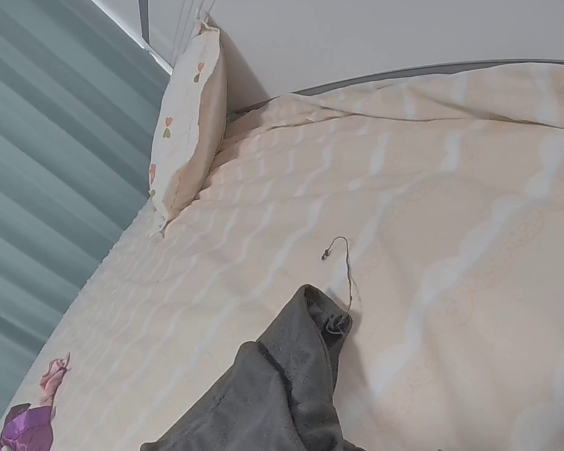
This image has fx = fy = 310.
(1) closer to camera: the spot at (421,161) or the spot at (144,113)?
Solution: the spot at (421,161)
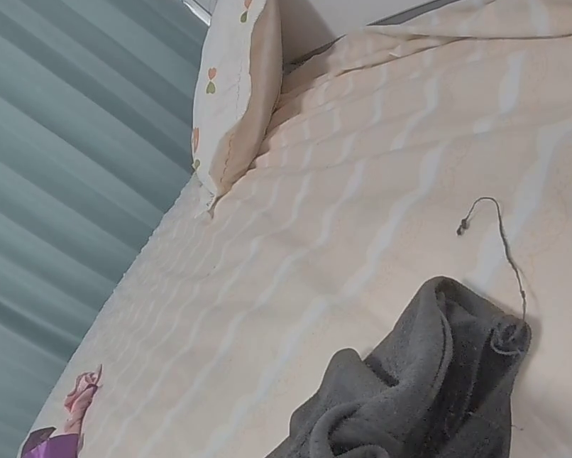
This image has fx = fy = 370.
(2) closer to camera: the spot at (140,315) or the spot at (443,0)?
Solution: the spot at (443,0)
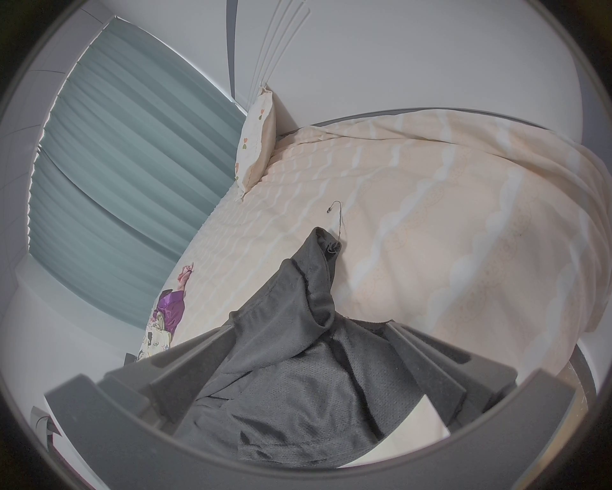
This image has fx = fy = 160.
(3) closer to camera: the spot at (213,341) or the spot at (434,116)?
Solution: the spot at (213,341)
